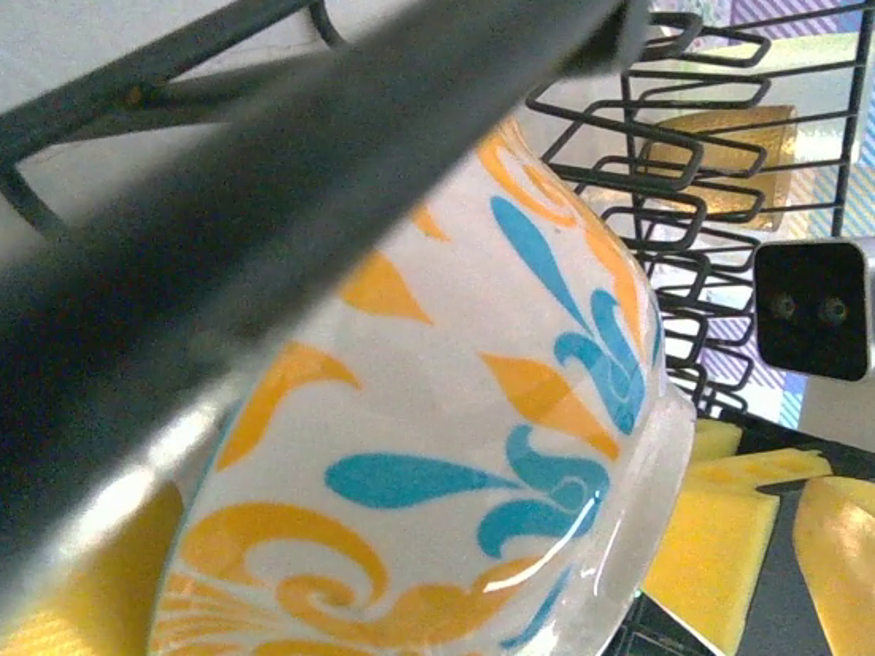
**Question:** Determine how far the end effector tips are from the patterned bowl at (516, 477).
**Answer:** 2.5 cm

